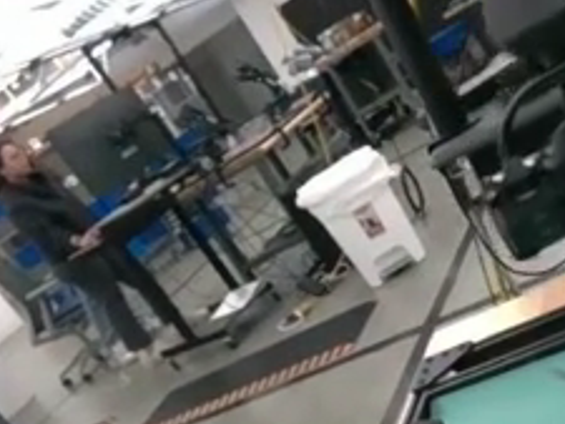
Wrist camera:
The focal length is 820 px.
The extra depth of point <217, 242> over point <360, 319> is 1.23 metres.
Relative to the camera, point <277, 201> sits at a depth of 5.36 metres.
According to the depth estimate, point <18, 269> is 5.71 metres from the camera.
